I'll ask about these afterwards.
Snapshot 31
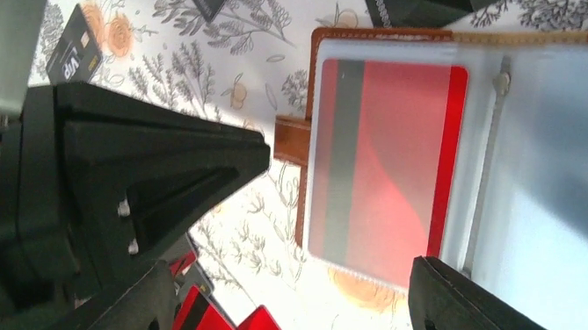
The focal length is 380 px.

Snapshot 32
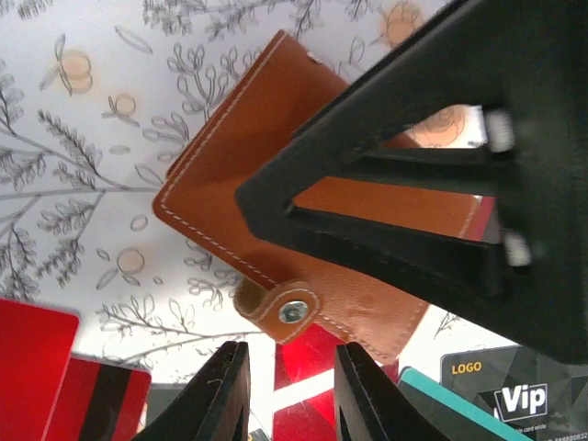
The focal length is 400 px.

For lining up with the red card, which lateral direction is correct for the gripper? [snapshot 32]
Left.
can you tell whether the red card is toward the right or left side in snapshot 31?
Right.
